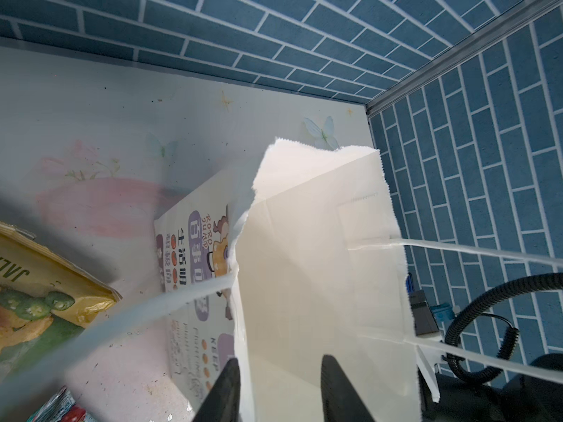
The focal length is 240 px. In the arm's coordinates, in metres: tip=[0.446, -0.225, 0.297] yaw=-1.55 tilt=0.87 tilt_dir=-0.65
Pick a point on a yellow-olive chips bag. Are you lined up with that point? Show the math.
Yellow-olive chips bag: at (27, 301)
Going straight down, the gripper lands at: (213, 334)
Offset right in the image ≈ -0.110 m
Offset up in the image ≈ 0.014 m
Image right, in the arm's axes = (cos(yaw), sin(yaw)) = (cos(-1.55), sin(-1.55)) = (0.021, -1.000)
Image up, in the arm's axes = (-sin(yaw), cos(yaw)) = (1.000, 0.021)
Move = offset right × image right + offset up × image up = -0.110 × (0.021, -1.000) + 0.014 × (1.000, 0.021) = (0.012, 0.110) m
Goal = tip + move = (0.446, -0.225) + (0.012, 0.110) = (0.458, -0.115) m
Distance to move = √(0.012² + 0.110²) = 0.111 m
Lined up (within 0.02 m)? 0.111 ≥ 0.02, so no
